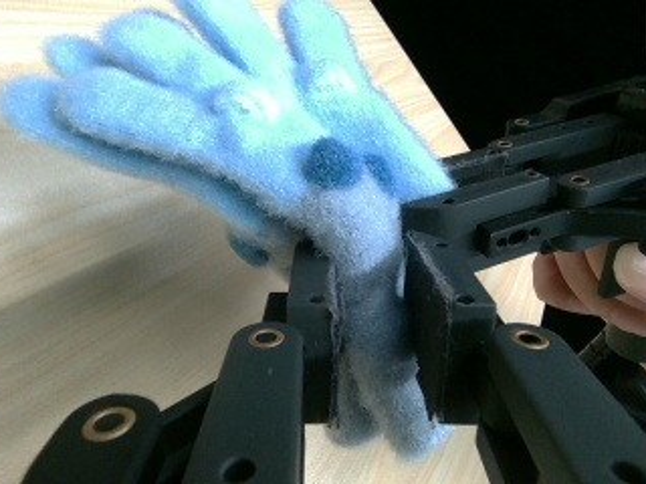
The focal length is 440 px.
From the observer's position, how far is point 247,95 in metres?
0.09

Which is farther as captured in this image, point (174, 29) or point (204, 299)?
point (204, 299)

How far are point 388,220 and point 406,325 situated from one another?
0.02m

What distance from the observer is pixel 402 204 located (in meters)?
0.10

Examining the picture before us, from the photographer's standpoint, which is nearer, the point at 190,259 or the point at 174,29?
the point at 174,29

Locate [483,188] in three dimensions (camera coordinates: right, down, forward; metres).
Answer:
(0.041, -0.014, 0.111)

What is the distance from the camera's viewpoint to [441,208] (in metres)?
0.10

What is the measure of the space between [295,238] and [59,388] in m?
0.09

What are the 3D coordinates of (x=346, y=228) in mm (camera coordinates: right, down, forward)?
(5, -3, 88)

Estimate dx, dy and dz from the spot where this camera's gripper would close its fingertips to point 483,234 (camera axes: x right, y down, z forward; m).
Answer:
(0.028, -0.009, -0.003)

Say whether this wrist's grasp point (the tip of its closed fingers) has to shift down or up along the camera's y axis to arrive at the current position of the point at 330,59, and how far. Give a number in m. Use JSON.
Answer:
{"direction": "up", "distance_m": 0.049}

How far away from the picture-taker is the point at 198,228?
18.1cm

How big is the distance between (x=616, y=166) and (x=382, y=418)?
92 mm

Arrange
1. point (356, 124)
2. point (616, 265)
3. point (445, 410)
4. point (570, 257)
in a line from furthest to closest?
point (570, 257) → point (616, 265) → point (356, 124) → point (445, 410)

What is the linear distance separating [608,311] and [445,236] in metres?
0.10

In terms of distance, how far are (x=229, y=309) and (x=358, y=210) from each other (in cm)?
10.1

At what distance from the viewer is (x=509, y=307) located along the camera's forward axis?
13.69 inches

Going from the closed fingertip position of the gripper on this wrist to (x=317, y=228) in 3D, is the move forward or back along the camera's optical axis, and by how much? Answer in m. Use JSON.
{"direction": "back", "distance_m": 0.026}

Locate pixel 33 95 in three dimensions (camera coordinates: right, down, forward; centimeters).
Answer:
(-5.5, -2.8, 8.4)

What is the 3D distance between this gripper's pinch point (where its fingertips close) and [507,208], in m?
0.04

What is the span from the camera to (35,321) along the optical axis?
129mm

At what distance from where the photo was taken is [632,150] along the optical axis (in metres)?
0.15

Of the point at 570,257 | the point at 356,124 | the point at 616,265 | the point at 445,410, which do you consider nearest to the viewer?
the point at 445,410

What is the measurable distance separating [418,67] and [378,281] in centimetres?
46.5

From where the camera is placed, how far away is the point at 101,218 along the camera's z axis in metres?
0.16

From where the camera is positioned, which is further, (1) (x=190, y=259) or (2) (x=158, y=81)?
(1) (x=190, y=259)

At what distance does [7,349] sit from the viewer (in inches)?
4.79
